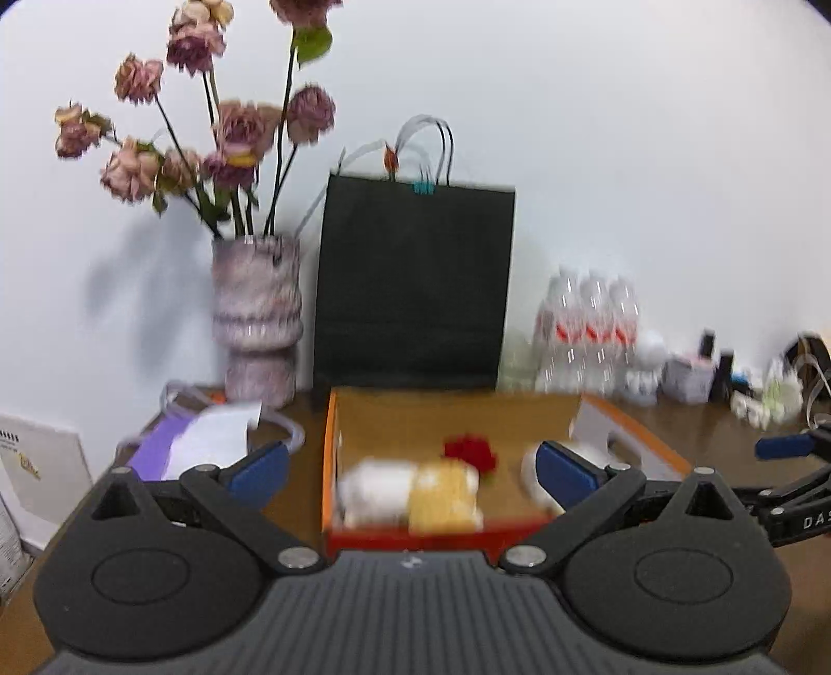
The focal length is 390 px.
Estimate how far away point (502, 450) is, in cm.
46.6
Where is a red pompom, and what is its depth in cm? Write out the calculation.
Location: (470, 451)
Endpoints: (448, 439), (497, 465)
Span in pixels = sqrt((497 - 448)**2 + (465 - 439)**2) = 55 px
Physical span ~ 6.2 cm
Distance = focal length * physical span / span in pixels = 390 * 6.2 / 55 = 44.0 cm
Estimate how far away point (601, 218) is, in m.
0.610
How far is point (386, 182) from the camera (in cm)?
47.3
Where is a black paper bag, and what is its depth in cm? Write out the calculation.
Location: (415, 280)
Endpoints: (317, 289), (506, 304)
Span in pixels = sqrt((506 - 317)**2 + (304 - 289)**2) = 190 px
Physical span ~ 25.0 cm
Distance = focal length * physical span / span in pixels = 390 * 25.0 / 190 = 51.3 cm
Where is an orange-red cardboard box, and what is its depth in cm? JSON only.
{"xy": [430, 537], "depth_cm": 22.6}
